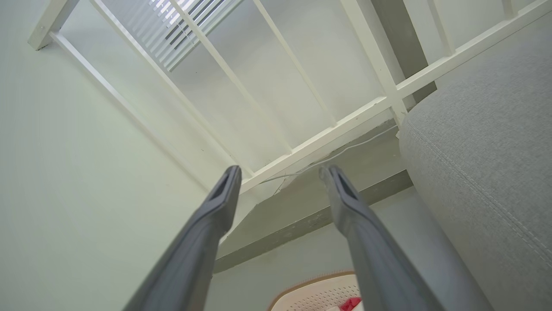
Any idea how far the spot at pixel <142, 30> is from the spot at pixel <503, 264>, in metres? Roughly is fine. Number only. 1.15
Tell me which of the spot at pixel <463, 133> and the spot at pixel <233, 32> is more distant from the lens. spot at pixel <233, 32>
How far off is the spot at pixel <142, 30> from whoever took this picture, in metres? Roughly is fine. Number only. 0.82
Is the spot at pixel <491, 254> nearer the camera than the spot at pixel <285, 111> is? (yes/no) Yes
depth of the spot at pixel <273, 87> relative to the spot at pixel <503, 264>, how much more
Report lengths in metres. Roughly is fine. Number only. 0.75
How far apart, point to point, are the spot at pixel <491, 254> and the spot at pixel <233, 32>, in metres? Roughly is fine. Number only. 0.98
